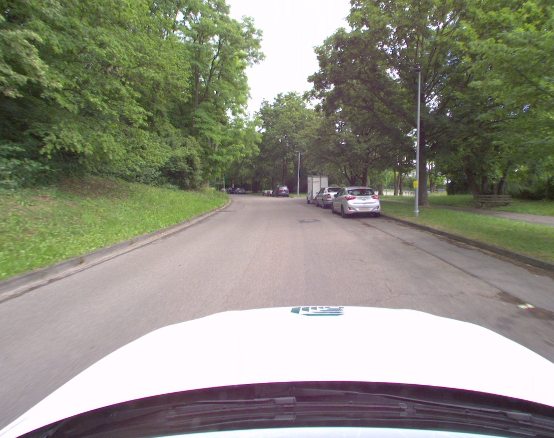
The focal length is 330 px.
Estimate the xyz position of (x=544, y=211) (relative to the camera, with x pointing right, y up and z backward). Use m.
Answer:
(14.29, 0.35, -15.99)

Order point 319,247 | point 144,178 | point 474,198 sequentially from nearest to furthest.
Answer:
point 319,247 → point 144,178 → point 474,198

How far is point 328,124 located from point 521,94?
16843mm

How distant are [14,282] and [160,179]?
15938 mm

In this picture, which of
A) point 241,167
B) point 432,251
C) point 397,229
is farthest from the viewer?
point 241,167

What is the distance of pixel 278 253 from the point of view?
25.2ft

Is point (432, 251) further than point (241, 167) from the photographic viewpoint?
No

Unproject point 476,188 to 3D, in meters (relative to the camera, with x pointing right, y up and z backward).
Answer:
(15.71, 2.32, -23.96)

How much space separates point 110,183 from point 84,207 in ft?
19.6

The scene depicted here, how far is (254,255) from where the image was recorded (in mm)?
7554

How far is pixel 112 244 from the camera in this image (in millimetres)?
8341

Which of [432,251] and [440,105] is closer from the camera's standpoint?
[432,251]

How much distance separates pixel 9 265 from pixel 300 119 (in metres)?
45.6

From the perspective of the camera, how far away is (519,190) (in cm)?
2294

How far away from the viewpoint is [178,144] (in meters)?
22.5

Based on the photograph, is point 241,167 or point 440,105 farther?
point 241,167

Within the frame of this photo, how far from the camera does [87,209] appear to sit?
10.7 metres

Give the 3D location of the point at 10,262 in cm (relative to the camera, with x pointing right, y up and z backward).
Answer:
(-432, -66, -604)

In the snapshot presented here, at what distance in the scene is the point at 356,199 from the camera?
14651 millimetres

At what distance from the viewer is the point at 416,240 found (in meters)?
8.71

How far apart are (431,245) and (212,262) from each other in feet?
17.1

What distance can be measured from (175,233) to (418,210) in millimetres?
10279

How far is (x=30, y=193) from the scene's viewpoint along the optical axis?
9703mm
